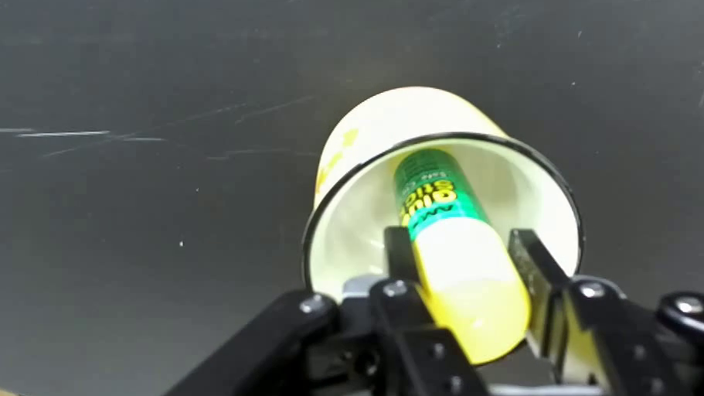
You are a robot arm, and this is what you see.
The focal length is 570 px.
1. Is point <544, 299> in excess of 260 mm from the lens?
no
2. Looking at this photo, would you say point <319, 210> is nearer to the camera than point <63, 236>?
yes
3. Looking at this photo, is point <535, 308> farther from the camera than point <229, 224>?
no
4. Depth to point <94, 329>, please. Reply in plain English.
300 mm or so.
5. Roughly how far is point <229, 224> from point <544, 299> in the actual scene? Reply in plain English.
Straight line: 177 mm.
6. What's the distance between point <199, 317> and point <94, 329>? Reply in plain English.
Roughly 55 mm in a straight line.
